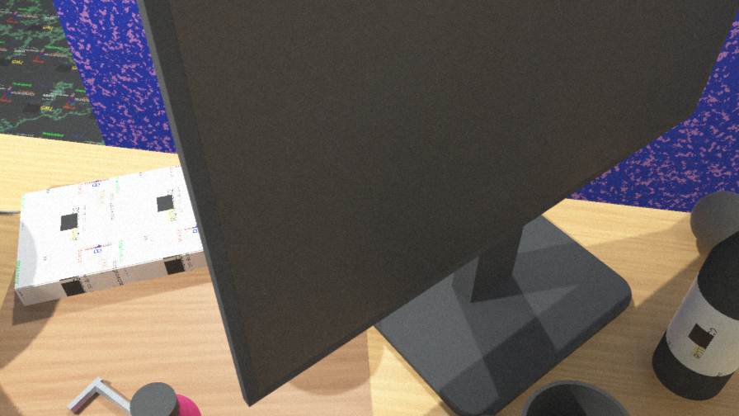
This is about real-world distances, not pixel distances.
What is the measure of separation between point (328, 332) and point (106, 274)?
27.7 cm

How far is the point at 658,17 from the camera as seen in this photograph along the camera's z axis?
0.51m

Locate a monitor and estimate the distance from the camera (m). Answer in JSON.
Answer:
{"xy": [416, 170], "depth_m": 0.427}

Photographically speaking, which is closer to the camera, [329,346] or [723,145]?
[329,346]

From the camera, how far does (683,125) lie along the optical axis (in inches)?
42.64

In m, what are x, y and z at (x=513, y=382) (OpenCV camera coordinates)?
(0.121, 0.147, 0.579)

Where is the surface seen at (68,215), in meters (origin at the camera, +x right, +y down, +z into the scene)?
(-0.302, 0.007, 0.690)

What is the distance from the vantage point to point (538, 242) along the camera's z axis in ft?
2.25

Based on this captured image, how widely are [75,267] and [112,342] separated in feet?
0.28

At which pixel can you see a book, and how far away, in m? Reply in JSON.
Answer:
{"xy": [105, 235], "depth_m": 0.671}

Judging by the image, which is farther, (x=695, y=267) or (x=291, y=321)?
(x=695, y=267)

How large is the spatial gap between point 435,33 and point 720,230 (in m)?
0.44

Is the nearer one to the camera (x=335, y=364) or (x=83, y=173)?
(x=335, y=364)

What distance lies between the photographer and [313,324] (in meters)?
0.46

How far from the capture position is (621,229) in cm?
71.3

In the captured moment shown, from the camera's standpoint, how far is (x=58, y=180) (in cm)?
76.1

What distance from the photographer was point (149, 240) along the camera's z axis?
2.188 ft

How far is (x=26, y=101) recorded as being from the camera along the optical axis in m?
1.89

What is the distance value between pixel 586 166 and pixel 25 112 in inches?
66.66

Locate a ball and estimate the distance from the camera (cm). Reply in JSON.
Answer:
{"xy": [715, 217], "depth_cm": 65.8}
